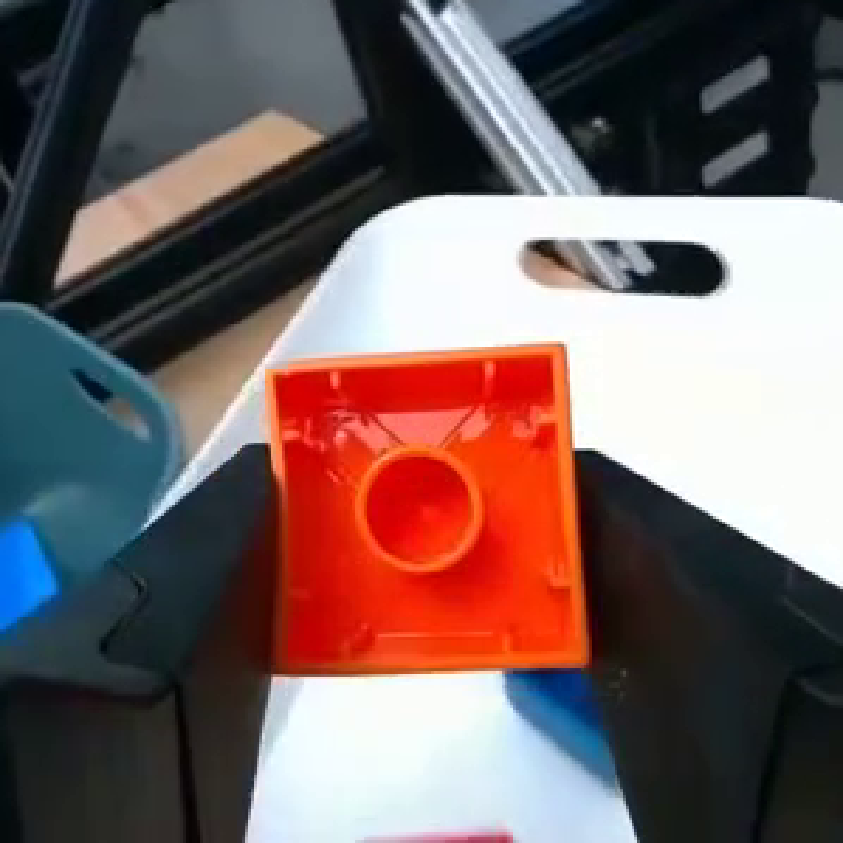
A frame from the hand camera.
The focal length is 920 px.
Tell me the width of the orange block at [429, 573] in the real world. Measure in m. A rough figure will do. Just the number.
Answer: 0.03
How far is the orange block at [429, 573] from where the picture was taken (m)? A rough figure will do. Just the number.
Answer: 0.08
